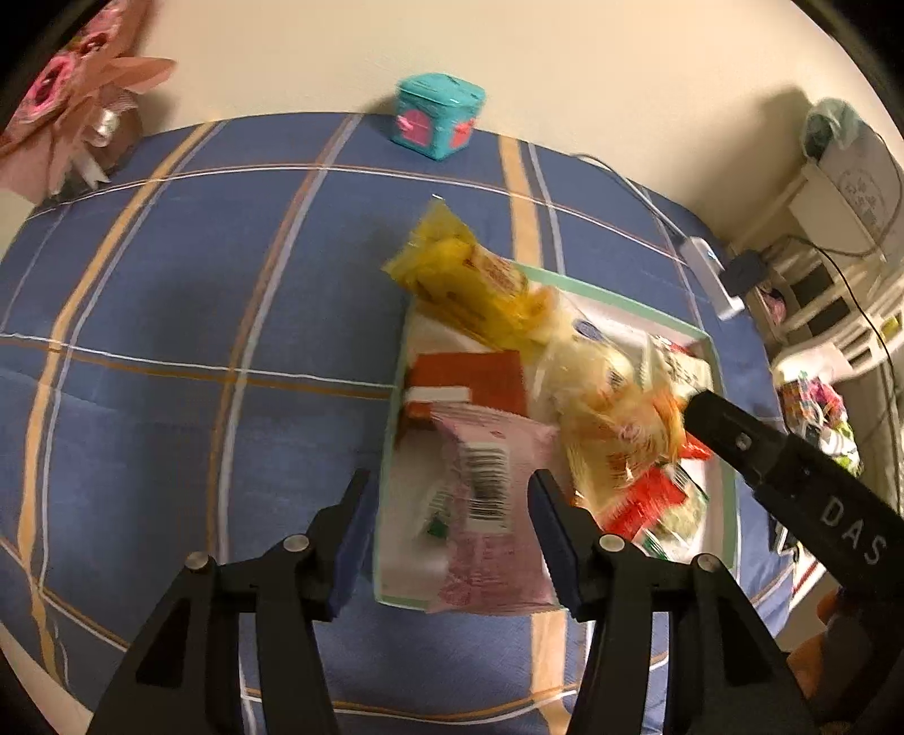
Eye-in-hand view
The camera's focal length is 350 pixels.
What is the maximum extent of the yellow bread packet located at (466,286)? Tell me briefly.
10.4 centimetres or so.
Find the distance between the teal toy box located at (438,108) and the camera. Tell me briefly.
Roughly 26.5 centimetres.
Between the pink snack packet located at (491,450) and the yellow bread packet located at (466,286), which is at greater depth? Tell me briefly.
The yellow bread packet, I'd say.
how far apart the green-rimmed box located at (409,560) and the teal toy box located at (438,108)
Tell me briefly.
Approximately 38.9 centimetres.
